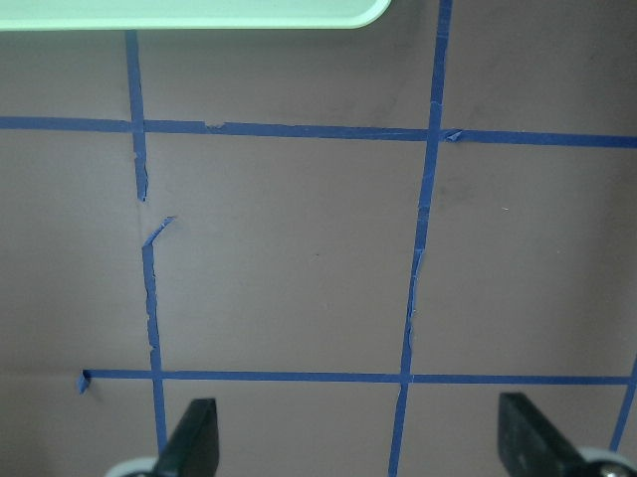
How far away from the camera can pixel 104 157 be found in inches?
15.16

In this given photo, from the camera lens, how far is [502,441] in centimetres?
14.6

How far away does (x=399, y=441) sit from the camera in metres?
0.491

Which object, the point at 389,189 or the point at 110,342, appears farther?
the point at 110,342

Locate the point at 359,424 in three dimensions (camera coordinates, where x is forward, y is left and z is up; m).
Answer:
(0.482, -0.042, -0.193)

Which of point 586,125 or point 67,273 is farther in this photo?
point 67,273

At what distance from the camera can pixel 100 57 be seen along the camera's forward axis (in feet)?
1.181

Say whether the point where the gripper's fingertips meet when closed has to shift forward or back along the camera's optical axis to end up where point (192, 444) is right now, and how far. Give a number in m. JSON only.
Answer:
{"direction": "back", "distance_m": 0.043}

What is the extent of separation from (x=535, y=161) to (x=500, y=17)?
0.400 feet

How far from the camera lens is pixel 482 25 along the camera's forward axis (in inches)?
14.23

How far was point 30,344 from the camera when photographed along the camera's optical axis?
0.439 metres

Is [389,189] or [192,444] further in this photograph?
[389,189]

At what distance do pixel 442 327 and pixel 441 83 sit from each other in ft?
0.737

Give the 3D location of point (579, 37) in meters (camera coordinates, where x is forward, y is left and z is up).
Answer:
(0.366, -0.207, 0.162)

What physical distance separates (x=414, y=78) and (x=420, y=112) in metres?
0.028

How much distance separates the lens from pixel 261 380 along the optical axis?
0.461 meters

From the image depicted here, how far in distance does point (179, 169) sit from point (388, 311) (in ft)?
0.753

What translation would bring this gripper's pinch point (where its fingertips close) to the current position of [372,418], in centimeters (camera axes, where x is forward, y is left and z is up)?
(32.0, -4.3, -12.8)

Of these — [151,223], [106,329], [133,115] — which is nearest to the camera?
[133,115]

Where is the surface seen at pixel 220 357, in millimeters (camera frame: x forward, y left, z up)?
(451, 97, -114)

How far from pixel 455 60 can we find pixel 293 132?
0.467 ft

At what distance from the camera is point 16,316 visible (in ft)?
1.410

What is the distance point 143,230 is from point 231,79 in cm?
15.1

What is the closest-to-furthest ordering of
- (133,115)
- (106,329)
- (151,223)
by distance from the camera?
(133,115) < (151,223) < (106,329)

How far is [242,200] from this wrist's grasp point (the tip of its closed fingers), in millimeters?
270

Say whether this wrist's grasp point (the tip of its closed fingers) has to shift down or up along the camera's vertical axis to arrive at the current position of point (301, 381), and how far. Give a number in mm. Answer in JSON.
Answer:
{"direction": "down", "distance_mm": 84}

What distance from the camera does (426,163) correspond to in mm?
395
